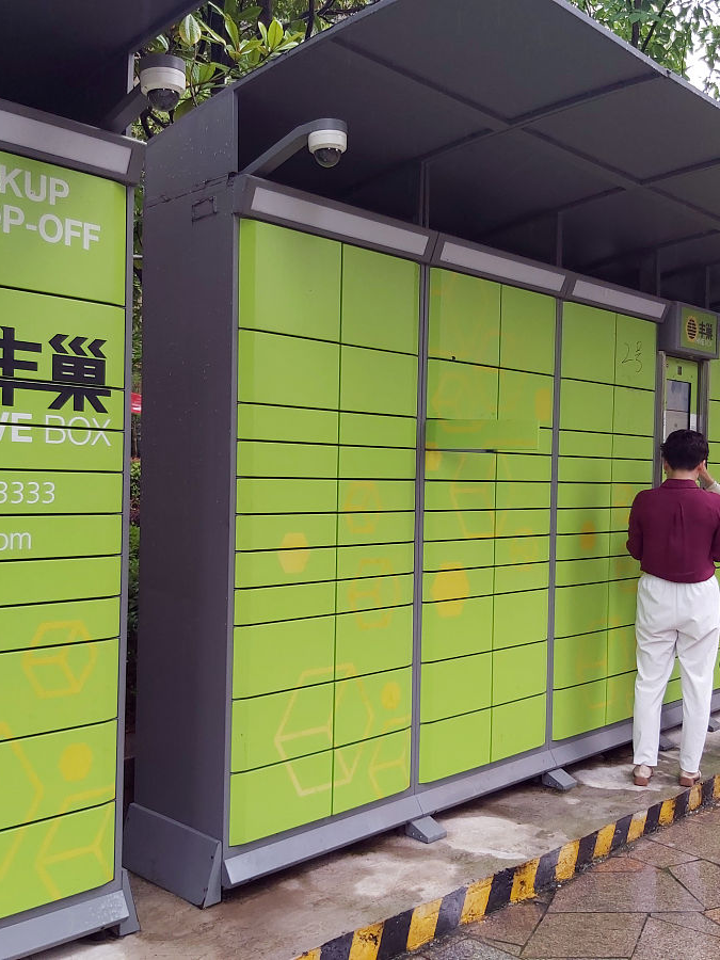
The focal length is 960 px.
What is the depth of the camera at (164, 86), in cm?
239.7
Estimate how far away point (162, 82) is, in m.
2.34
